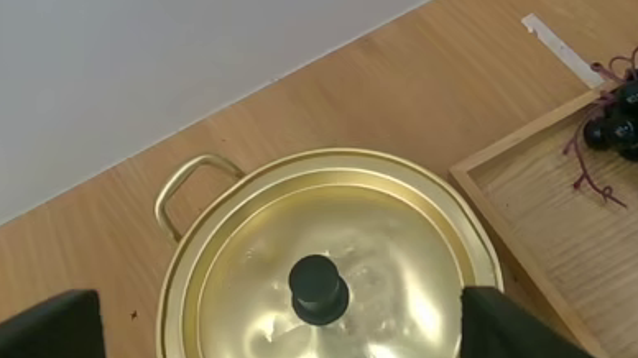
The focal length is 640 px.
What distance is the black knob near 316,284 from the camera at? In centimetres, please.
Depth: 28.7 centimetres.
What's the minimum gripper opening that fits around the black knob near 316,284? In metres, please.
I'd say 0.027 metres.
